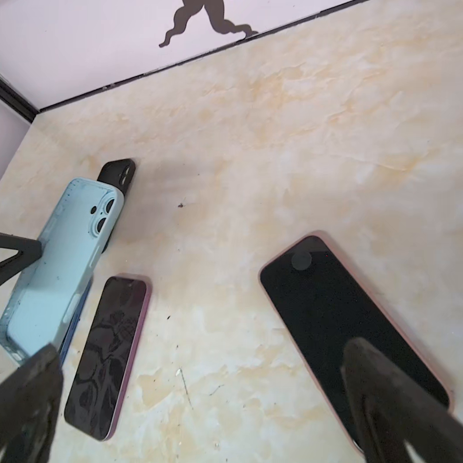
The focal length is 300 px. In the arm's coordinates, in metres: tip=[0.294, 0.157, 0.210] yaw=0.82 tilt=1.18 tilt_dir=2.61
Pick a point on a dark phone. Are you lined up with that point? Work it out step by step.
Dark phone: at (91, 410)
Spot straight below the gripper: (317, 402)
Gap right in the image ≈ -0.226 m
Gap up in the image ≈ 0.003 m
Image right, in the arm's axes = (cos(yaw), sin(yaw)) = (cos(0.82), sin(0.82)) = (0.682, 0.731)
Image up, in the arm's axes = (-sin(yaw), cos(yaw)) = (-0.731, 0.682)
Move = gap right × image right + gap up × image up = -0.226 × (0.682, 0.731) + 0.003 × (-0.731, 0.682) = (-0.156, -0.163) m
New position = tip + move = (0.294, 0.157) + (-0.156, -0.163) = (0.138, -0.006) m
Distance to move = √((-0.156)² + (-0.163)²) = 0.226 m
Lined up (within 0.02 m)? 0.226 ≥ 0.02, so no
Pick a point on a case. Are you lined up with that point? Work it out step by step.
Case: at (50, 290)
Spot straight below the gripper: (317, 402)
Gap right in the image ≈ -0.183 m
Gap up in the image ≈ 0.076 m
Image right, in the arm's axes = (cos(yaw), sin(yaw)) = (cos(0.82), sin(0.82)) = (0.682, 0.731)
Image up, in the arm's axes = (-sin(yaw), cos(yaw)) = (-0.731, 0.682)
Move = gap right × image right + gap up × image up = -0.183 × (0.682, 0.731) + 0.076 × (-0.731, 0.682) = (-0.180, -0.082) m
New position = tip + move = (0.294, 0.157) + (-0.180, -0.082) = (0.114, 0.075) m
Distance to move = √((-0.180)² + (-0.082)²) = 0.198 m
Lined up (within 0.02 m)? 0.198 ≥ 0.02, so no
